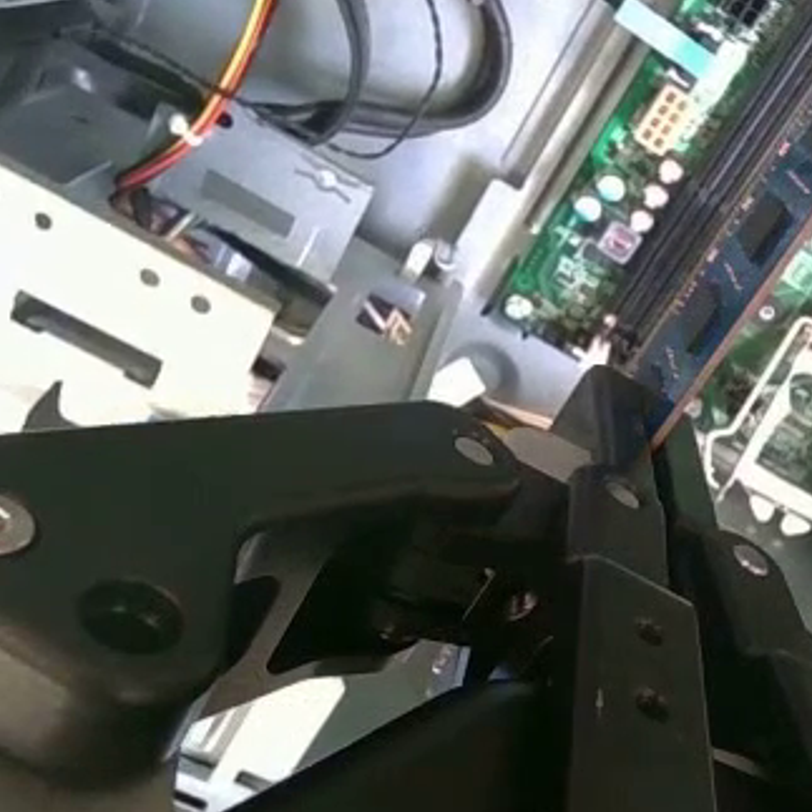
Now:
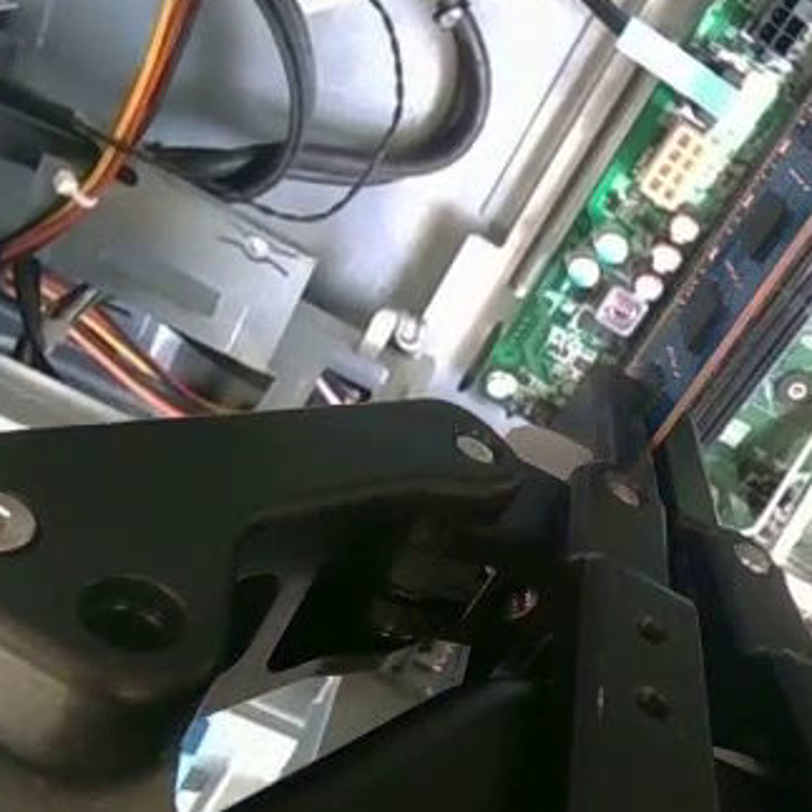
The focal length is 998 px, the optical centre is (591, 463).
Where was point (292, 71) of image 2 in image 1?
[354, 39]
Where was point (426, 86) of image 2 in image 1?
[458, 53]
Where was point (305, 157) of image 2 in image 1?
[360, 112]
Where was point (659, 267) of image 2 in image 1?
[650, 203]
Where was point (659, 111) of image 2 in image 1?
[650, 74]
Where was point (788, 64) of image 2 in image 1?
[754, 34]
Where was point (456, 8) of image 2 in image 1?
out of view
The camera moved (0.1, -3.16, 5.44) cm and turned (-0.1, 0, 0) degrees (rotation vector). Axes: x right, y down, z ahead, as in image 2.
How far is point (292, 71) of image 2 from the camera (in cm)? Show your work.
Same point in image 1: (354, 39)
Lens distortion: small
With the camera's turn undone = (354, 39) rotated by (0.1, 0, 0) degrees = (354, 37)
Disparity in x = 354 - 292 = 62 px
Pixels from centre = 354 - 591 = -237 px
Depth = (focal length * move right - pixels from centre * move ahead) / disparity = (998 * 0.1 - (-237) * 5.44) / 62 = (99.8 - (-1289.28)) / 62 = 1389.08 / 62 = 22.4 cm
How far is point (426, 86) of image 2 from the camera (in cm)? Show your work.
Same point in image 1: (458, 53)
Lens distortion: small
With the camera's turn undone = (458, 53) rotated by (0.1, 0, 0) degrees = (458, 51)
Disparity in y = 51 - 86 = -35 px
Pixels from centre = 51 - 463 = -412 px
Depth = (focal length * move down - pixels from centre * move ahead) / disparity = (998 * (-3.16) - (-412) * 5.44) / (-35) = (-3153.68 - (-2241.28)) / (-35) = -912.4 / (-35) = 26.1 cm
